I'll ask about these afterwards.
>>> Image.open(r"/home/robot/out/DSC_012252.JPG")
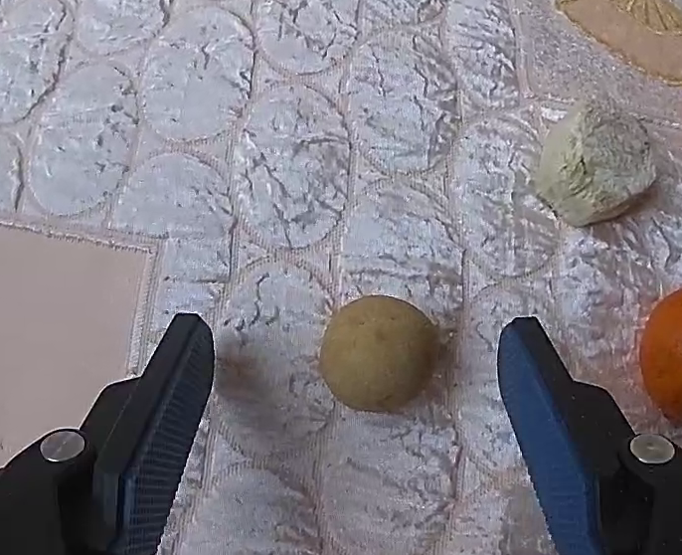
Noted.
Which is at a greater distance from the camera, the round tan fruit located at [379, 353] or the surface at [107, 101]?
The surface at [107, 101]
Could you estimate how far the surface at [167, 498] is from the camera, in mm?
95 millimeters
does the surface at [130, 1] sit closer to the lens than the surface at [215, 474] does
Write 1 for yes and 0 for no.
0
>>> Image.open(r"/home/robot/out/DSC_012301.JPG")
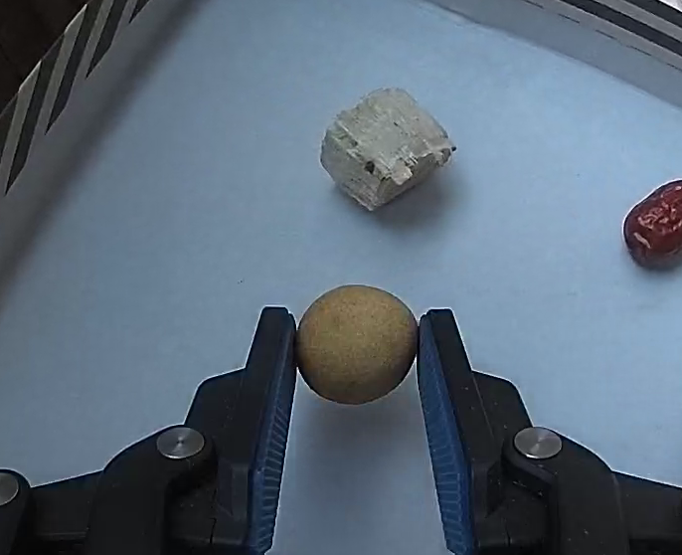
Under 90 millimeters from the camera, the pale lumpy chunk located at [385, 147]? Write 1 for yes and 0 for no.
0
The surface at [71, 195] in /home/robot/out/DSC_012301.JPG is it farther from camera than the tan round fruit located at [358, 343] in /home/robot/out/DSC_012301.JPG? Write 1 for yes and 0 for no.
1
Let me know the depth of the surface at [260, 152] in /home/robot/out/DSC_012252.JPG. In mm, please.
148 millimeters
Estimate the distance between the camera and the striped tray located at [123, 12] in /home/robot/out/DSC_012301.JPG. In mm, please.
156 millimeters
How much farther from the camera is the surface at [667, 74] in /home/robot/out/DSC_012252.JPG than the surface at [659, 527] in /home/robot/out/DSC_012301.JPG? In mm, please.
99 millimeters
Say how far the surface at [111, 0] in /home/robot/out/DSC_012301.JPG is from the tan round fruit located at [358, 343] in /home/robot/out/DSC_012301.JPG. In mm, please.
115 millimeters
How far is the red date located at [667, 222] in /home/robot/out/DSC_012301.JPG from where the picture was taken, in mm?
146 millimeters
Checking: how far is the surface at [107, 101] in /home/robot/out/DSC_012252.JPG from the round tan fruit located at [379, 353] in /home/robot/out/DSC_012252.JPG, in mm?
96 millimeters
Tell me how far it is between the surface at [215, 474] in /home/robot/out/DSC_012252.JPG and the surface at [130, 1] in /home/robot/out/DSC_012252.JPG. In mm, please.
130 millimeters
